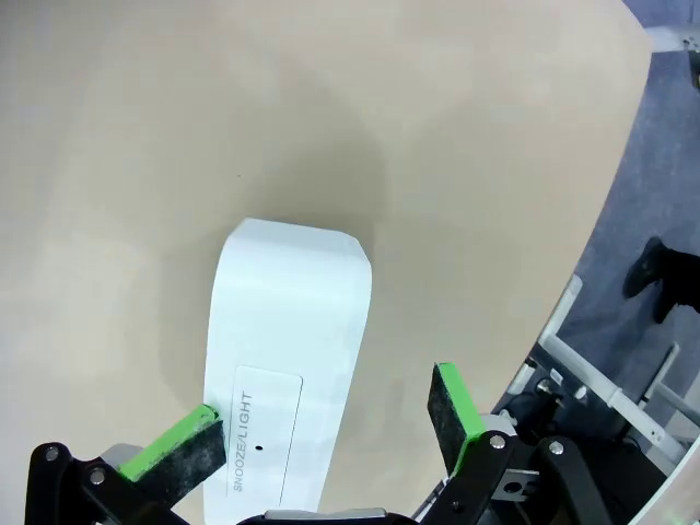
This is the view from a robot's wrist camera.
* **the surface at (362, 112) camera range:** 0.167m
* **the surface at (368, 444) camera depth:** 0.225m
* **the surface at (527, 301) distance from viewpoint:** 0.213m
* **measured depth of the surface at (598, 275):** 1.288m
